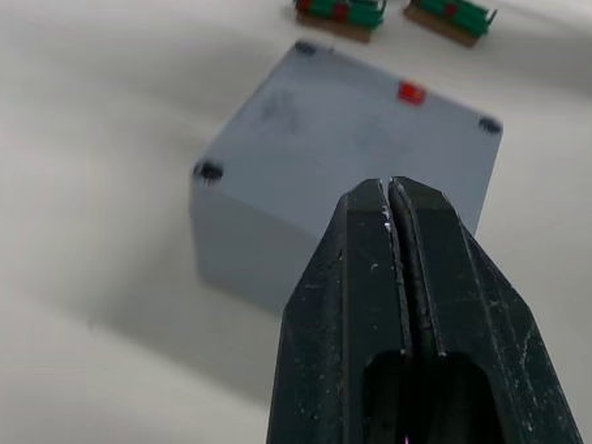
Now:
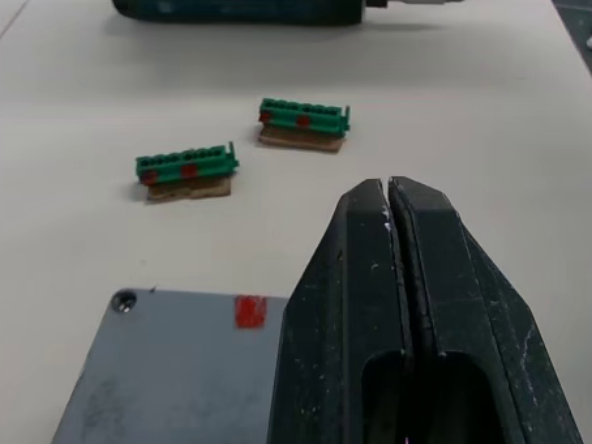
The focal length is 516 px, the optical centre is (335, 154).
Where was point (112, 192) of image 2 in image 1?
[261, 4]
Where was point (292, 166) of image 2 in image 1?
[427, 45]
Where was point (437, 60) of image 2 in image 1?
[580, 15]
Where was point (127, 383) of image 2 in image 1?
[304, 100]
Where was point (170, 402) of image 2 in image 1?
[339, 127]
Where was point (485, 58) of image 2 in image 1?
out of view
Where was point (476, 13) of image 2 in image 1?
out of view
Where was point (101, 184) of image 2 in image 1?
out of view
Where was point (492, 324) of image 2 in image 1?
on the gripper
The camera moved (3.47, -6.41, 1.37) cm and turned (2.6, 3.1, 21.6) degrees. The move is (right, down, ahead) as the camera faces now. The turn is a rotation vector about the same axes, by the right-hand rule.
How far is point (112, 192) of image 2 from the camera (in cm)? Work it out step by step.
Same point in image 1: (261, 4)
Lens distortion: small
Without the rotation = (261, 4) rotated by (-2.6, -3.1, -21.6) degrees = (188, 70)
Parallax in y = 70 - 192 = -122 px
Pixels from centre = 70 - 154 = -84 px
Depth = (focal length * move down - pixels from centre * move ahead) / parallax = (516 * (-6.41) - (-84) * 1.37) / (-122) = (-3307.56 - (-115.08)) / (-122) = -3192.48 / (-122) = 26.2 cm
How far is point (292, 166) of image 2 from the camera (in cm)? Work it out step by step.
Same point in image 1: (427, 45)
Lens distortion: small
Without the rotation = (427, 45) rotated by (-2.6, -3.1, -21.6) degrees = (357, 49)
Parallax in y = 49 - 166 = -117 px
Pixels from centre = 49 - 154 = -105 px
Depth = (focal length * move down - pixels from centre * move ahead) / parallax = (516 * (-6.41) - (-105) * 1.37) / (-117) = (-3307.56 - (-143.85)) / (-117) = -3163.71 / (-117) = 27.0 cm
